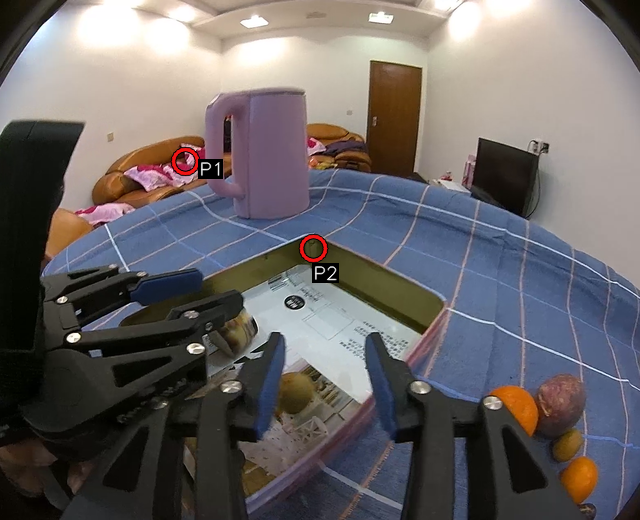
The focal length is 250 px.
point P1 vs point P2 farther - point P1
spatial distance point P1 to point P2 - 121.5 inches
